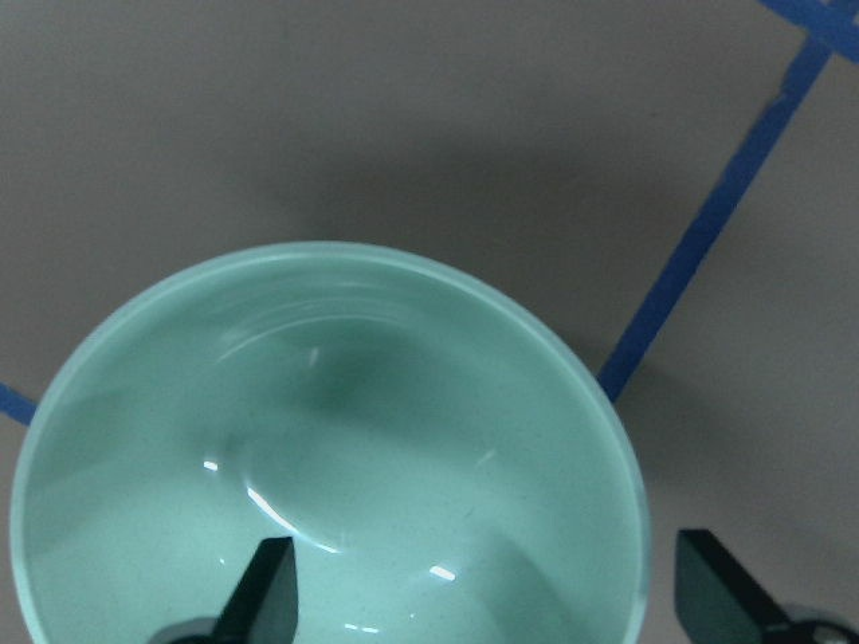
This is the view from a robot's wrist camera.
**Question:** How far is the green bowl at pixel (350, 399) laterally from where the fingertips are, in inches? Format: JSON Count left as positive.
**Answer:** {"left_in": 1.5}

**Question:** How far is it, along the gripper's heading, from the fingertips to the green bowl, in inches? Format: JSON
**Answer:** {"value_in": 1.5}

